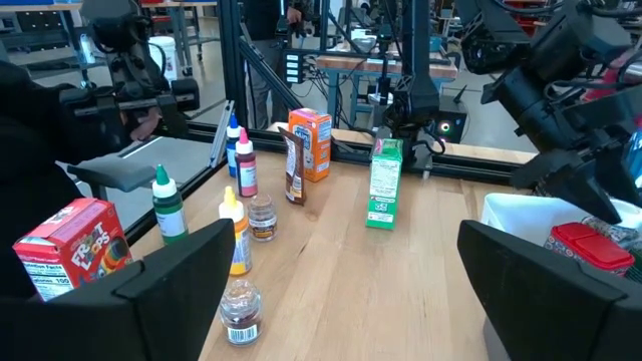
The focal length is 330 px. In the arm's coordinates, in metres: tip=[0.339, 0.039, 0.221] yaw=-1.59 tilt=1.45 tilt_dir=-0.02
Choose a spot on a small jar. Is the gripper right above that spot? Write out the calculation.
Small jar: pixel (262, 205)
Spot straight below the gripper: below the picture
Gap right in the picture: about -0.085 m
Gap up in the picture: about 0.289 m
Picture right, in the arm's axes = (cos(yaw), sin(yaw)) = (cos(-1.59), sin(-1.59)) = (-0.019, -1.000)
Picture up, in the arm's axes = (-sin(yaw), cos(yaw)) = (1.000, -0.019)
Move = gap right * picture right + gap up * picture up = -0.085 * (-0.019, -1.000) + 0.289 * (1.000, -0.019) = (0.291, 0.080) m
Goal = tip + move = (0.339, 0.039) + (0.291, 0.080) = (0.630, 0.119) m
Length of the move = sqrt(0.291^2 + 0.080^2) = 0.302 m
Lined up (within 0.02 m)? 0.302 >= 0.02, so no
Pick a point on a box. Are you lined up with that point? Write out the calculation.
Box: pixel (72, 251)
Spot straight below the gripper: below the picture
Gap right in the picture: about -0.224 m
Gap up in the picture: about 0.134 m
Picture right, in the arm's axes = (cos(yaw), sin(yaw)) = (cos(-1.59), sin(-1.59)) = (-0.019, -1.000)
Picture up, in the arm's axes = (-sin(yaw), cos(yaw)) = (1.000, -0.019)
Move = gap right * picture right + gap up * picture up = -0.224 * (-0.019, -1.000) + 0.134 * (1.000, -0.019) = (0.138, 0.221) m
Goal = tip + move = (0.339, 0.039) + (0.138, 0.221) = (0.477, 0.260) m
Length of the move = sqrt(0.138^2 + 0.221^2) = 0.261 m
Lined up (within 0.02 m)? 0.261 >= 0.02, so no
